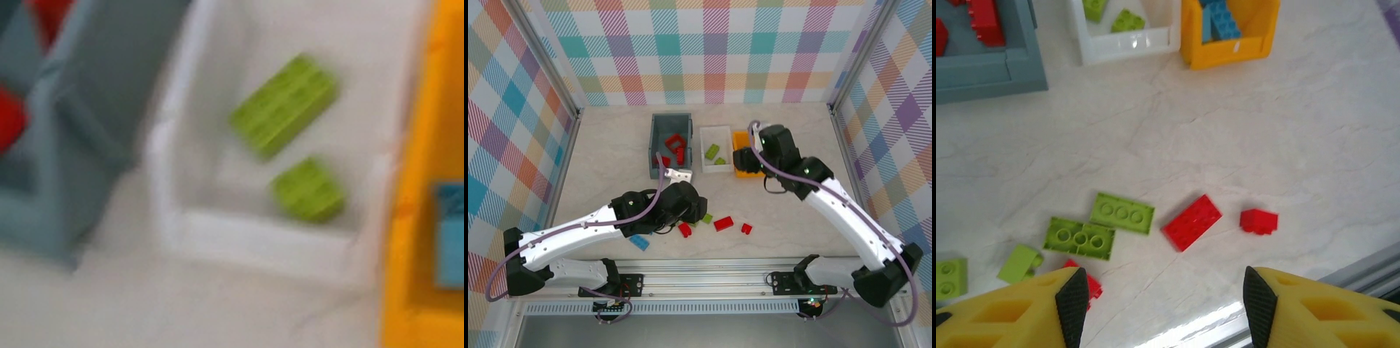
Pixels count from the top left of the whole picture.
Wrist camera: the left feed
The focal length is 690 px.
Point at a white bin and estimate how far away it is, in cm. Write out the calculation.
Pixel: (263, 233)
Edges: (168, 73), (401, 119)
Span in the image = sqrt((401 - 168)**2 + (119 - 73)**2) = 237 px
Physical span ~ 12.5 cm
Depth = focal length * physical span / span in the image = 690 * 12.5 / 237 = 36.4 cm
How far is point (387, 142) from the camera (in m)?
0.323
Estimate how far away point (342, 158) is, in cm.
40.7
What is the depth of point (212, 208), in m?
0.411
